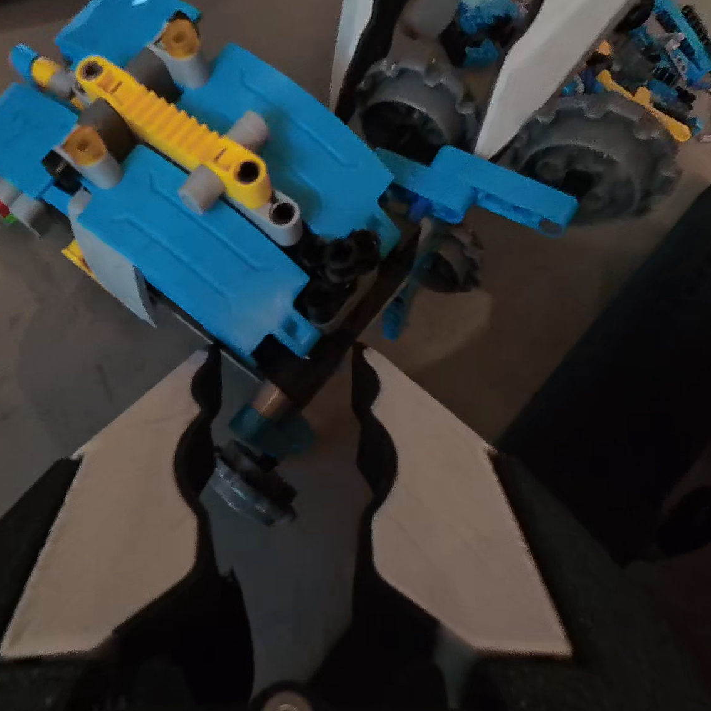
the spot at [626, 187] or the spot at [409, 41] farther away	the spot at [409, 41]
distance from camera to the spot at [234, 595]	0.171m
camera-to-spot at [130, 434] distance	0.092m
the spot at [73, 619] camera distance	0.058m
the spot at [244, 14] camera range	0.287m
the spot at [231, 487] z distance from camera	0.139m
